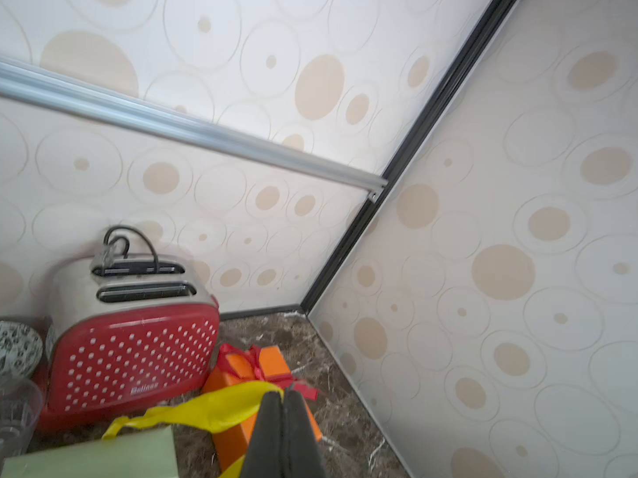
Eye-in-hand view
Given the red dotted toaster at (135, 356) and point (575, 49), the farther one from the lens is point (575, 49).
The range from the camera to point (605, 182) is fifty-six centimetres.
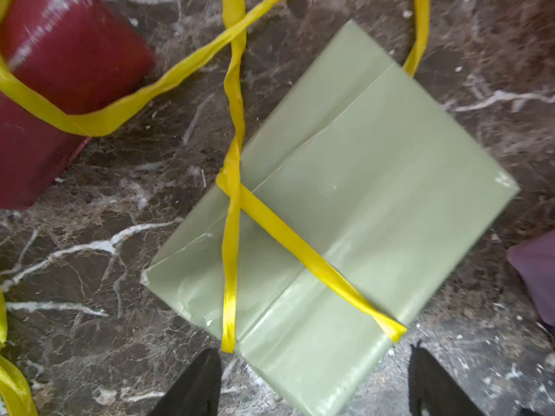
Given the yellow ribbon at (232, 257) and point (505, 29), the farther one from the lens is point (505, 29).
The range from the camera to point (326, 251) is fifteen centimetres.
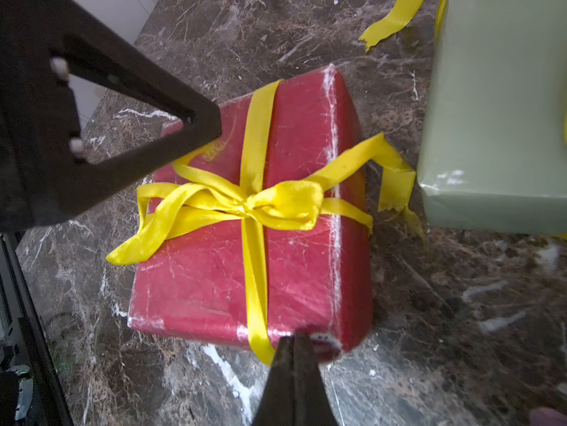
Given the dark red gift box at (250, 257) and point (49, 382), the farther one from the lens is point (49, 382).
The range from the camera to the tied yellow ribbon bow at (267, 205) is eleven centimetres.
